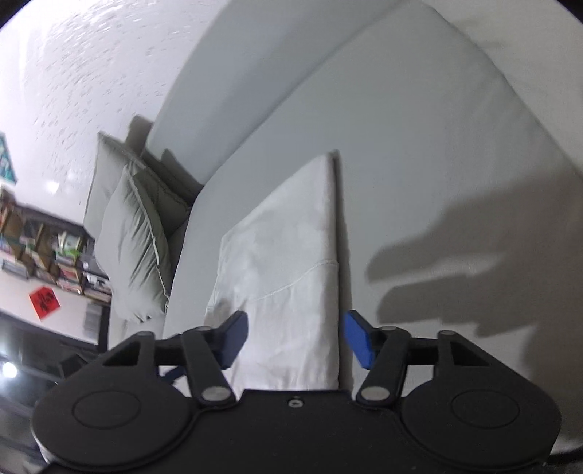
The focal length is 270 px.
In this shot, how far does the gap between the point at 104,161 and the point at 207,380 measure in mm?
961

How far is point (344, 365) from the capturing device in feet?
0.566

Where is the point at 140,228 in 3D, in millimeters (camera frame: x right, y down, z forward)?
(-457, -71, 678)

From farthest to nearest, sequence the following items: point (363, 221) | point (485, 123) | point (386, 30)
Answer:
1. point (386, 30)
2. point (363, 221)
3. point (485, 123)

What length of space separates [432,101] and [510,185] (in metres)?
0.108

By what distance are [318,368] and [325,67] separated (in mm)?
417

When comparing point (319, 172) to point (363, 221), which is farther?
point (319, 172)

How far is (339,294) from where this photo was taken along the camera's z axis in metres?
0.202

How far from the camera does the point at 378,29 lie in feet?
0.913

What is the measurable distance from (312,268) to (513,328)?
159 mm

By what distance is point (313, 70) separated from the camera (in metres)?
0.398

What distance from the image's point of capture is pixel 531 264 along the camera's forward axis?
0.096 meters

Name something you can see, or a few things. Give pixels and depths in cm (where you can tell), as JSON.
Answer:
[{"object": "grey sofa seat", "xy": [430, 153], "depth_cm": 17.0}, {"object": "folded white garment", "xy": [288, 262], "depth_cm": 25.3}, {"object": "bookshelf", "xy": [40, 255]}]

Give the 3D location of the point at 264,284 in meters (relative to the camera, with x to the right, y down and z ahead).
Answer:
(-0.035, 0.032, 0.271)

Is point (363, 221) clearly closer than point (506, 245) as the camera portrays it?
No

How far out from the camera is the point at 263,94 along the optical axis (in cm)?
49.6

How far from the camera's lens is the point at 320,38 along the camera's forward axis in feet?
1.220

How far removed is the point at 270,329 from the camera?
235 millimetres
